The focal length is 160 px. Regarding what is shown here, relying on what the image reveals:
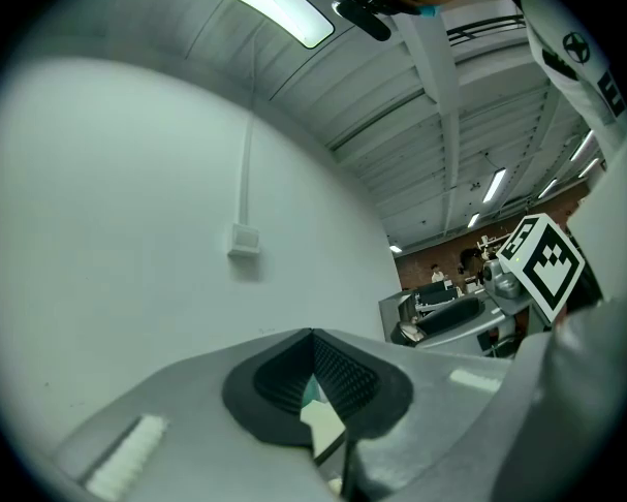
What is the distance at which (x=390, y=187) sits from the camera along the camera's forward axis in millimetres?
2249

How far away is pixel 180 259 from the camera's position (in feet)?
0.998

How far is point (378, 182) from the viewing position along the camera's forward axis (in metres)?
2.106

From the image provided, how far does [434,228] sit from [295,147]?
524.6cm

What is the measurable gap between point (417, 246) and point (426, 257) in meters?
0.527

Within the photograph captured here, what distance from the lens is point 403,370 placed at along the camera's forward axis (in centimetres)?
5.0

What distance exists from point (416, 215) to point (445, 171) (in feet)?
4.847

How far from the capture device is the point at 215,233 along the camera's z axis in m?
0.392

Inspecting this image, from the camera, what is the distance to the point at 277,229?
576 millimetres

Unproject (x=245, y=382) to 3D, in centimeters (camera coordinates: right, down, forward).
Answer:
(-2.5, 4.9, 4.5)

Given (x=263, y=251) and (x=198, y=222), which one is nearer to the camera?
(x=198, y=222)

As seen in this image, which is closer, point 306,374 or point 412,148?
point 306,374

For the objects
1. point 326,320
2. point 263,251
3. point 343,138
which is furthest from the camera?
point 343,138

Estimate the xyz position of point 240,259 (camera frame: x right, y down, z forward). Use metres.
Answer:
(-0.213, 0.026, 0.428)

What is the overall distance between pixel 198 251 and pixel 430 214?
450.3 centimetres

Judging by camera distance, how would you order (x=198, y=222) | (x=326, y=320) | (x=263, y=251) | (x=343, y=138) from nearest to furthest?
(x=198, y=222) < (x=263, y=251) < (x=326, y=320) < (x=343, y=138)

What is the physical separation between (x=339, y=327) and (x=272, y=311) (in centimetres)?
36.5

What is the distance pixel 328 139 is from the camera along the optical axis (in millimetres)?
1352

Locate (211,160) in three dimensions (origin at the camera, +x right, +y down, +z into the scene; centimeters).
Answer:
(-35.1, -31.4, 43.6)

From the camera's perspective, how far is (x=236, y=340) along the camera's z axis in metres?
0.343

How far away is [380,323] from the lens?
40.56 inches

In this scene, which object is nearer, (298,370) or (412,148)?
(298,370)

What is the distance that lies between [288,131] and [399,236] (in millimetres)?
4525
